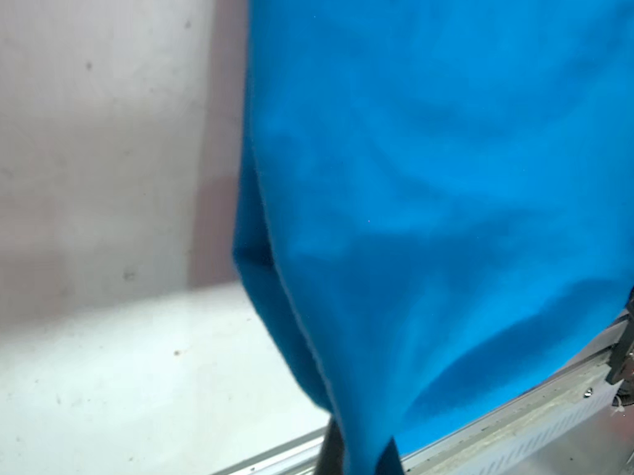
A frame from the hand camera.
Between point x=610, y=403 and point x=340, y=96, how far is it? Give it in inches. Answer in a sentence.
Taking depth into account, point x=340, y=96 and point x=610, y=403 are 17.9 in apart.
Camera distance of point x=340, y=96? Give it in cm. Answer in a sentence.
Point x=340, y=96 is at a depth of 8.9 cm.
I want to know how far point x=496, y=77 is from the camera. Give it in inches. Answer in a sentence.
The estimated depth of point x=496, y=77 from the camera is 3.8 in.
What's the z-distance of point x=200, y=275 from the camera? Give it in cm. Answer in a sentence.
Seen from the camera, point x=200, y=275 lies at a depth of 11.4 cm.
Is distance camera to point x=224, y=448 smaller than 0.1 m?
no
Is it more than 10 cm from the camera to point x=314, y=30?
no
